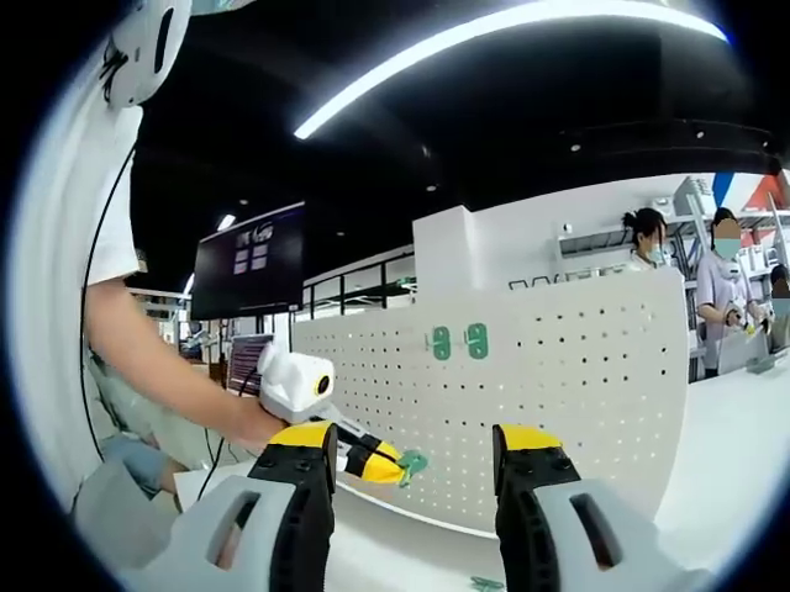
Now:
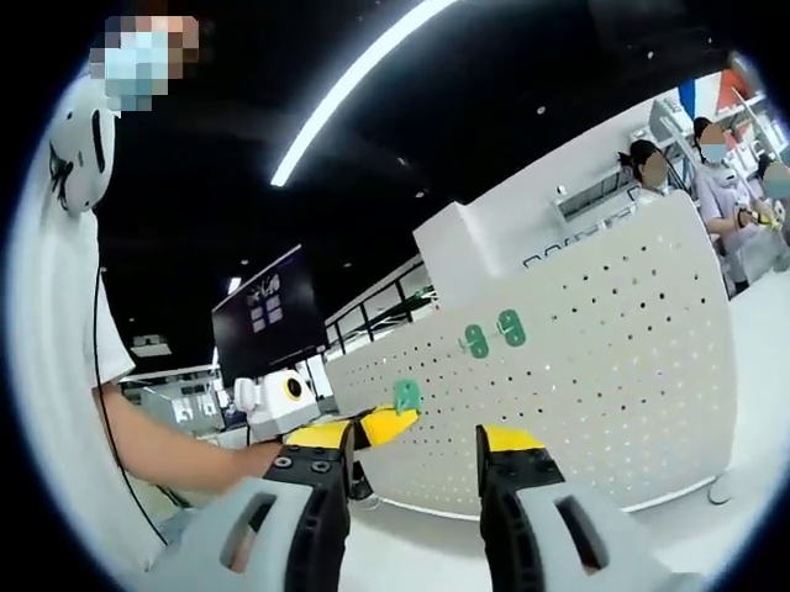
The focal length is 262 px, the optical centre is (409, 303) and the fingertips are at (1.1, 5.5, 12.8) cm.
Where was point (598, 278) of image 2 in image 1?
[571, 320]
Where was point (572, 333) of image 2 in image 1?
[531, 363]
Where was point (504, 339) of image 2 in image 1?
[467, 349]
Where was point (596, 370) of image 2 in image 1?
[545, 403]
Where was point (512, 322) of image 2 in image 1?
[480, 335]
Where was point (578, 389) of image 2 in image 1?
[523, 415]
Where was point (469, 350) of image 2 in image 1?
[432, 350]
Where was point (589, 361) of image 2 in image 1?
[540, 393]
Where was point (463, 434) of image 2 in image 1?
[404, 425]
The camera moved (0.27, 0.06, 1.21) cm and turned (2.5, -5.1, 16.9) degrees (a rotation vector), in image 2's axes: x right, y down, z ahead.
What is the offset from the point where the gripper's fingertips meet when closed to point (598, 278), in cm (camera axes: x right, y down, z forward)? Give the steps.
In image 1: (571, 320)
Lens distortion: too large to triangulate
Depth ~ 22.4 cm
Right of the camera ~ 19.9 cm
Down from the camera ~ -2.7 cm
Offset = (right, down, depth) - fingertips = (19.9, -2.7, 22.4) - (1.1, 5.5, 12.8) = (18.8, -8.2, 9.6) cm
Is that point where the fingertips would close? no
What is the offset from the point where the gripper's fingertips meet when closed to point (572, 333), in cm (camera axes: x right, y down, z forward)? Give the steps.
In image 1: (531, 363)
Lens distortion: too large to triangulate
Depth ~ 24.7 cm
Right of the camera ~ 17.8 cm
Down from the camera ~ 3.4 cm
Offset = (right, down, depth) - fingertips = (17.8, 3.4, 24.7) - (1.1, 5.5, 12.8) = (16.7, -2.1, 11.9) cm
Is that point where the fingertips would close? no
